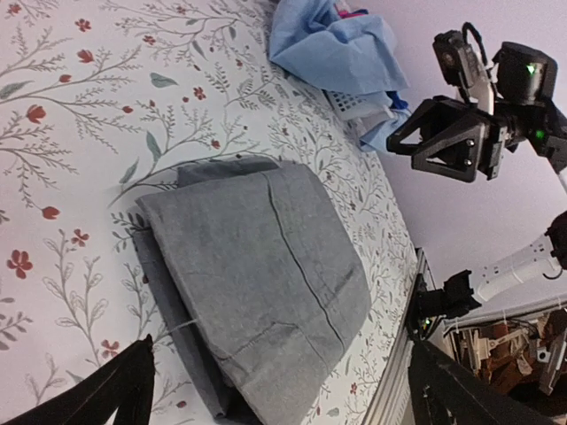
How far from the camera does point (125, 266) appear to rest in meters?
0.19

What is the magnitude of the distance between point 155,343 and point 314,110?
0.43 meters

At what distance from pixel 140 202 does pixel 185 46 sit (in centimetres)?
21.2

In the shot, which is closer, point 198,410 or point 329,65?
point 198,410

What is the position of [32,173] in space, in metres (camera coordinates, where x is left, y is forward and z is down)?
(0.163, 0.151, -0.023)

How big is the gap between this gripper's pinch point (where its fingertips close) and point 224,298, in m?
0.12

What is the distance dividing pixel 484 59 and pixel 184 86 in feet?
0.97

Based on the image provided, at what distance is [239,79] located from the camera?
0.36m

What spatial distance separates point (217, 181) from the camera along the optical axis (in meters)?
0.23

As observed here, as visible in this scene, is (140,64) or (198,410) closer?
(198,410)

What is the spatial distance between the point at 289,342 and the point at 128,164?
7.25 inches

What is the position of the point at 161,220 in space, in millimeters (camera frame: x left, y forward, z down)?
(79, 191, 8)

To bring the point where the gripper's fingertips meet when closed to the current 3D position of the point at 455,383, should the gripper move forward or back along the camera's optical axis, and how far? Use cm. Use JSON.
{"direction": "back", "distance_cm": 3.1}

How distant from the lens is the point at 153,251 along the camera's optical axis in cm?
20.9

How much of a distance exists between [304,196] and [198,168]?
0.393 feet

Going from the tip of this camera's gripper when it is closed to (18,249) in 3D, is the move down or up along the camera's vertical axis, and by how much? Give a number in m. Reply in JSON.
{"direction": "up", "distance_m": 0.027}

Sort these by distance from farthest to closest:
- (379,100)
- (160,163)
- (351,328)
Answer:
1. (379,100)
2. (351,328)
3. (160,163)

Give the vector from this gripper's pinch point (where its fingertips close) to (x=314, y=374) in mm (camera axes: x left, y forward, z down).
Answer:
(-26, 116, 78)

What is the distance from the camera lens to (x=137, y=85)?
0.24 meters

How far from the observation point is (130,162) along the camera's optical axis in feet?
0.70

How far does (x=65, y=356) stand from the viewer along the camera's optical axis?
13.6cm

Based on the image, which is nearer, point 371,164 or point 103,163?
point 103,163

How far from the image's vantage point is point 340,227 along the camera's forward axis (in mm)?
383

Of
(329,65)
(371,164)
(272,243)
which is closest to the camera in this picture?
(272,243)

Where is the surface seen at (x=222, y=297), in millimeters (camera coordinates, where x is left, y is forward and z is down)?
(41, 205, 63)

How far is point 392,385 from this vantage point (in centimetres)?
44.0

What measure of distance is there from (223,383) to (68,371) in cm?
11.8
